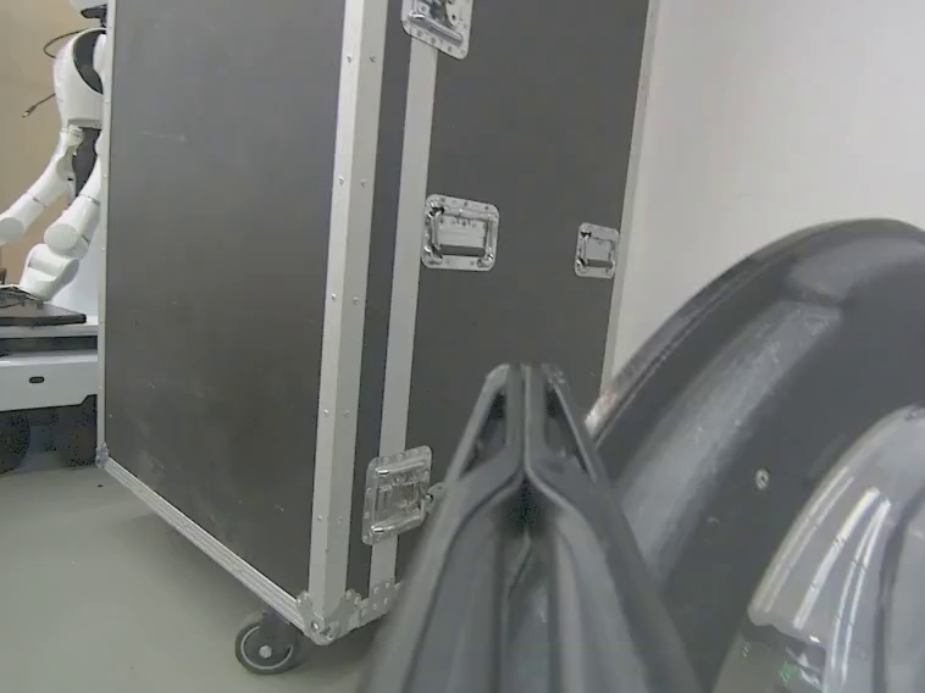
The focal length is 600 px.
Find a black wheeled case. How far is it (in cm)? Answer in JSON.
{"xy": [376, 73], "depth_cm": 72.0}
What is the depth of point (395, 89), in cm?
74.7
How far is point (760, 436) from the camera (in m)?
0.21
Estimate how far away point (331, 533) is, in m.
0.80
